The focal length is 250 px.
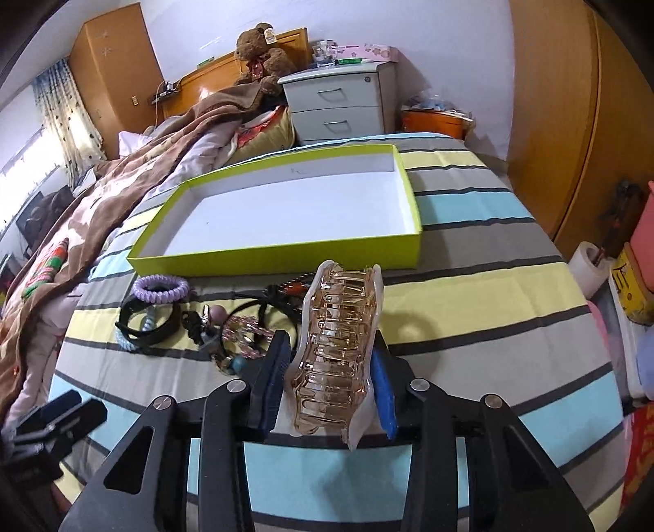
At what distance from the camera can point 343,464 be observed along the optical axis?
10.2cm

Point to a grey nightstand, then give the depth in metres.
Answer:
(339, 102), 0.788 metres

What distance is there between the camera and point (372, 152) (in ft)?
0.818

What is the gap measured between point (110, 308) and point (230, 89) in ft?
3.739

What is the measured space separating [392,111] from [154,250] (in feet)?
3.488

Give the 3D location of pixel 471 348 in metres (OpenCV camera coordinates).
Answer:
(0.087, 0.044, 0.127)

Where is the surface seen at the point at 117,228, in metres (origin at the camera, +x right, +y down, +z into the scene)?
(-0.531, -0.118, 0.472)

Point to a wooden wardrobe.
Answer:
[572,122]

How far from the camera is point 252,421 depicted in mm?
61

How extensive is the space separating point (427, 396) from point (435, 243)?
0.472 feet

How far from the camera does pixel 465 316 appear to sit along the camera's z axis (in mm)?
141

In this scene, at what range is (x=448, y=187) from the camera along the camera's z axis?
8.96 inches

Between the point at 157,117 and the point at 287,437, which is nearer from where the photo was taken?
the point at 287,437

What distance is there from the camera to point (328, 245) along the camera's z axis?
16.2cm

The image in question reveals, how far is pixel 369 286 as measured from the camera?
11.3 cm

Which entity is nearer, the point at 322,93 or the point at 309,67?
the point at 322,93

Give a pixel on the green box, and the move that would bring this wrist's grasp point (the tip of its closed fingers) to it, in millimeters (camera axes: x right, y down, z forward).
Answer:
[286, 251], offset (-28, -52, 42)

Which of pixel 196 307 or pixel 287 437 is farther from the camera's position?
pixel 196 307

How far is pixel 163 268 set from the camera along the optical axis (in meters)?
0.202

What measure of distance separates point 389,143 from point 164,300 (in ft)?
1.099
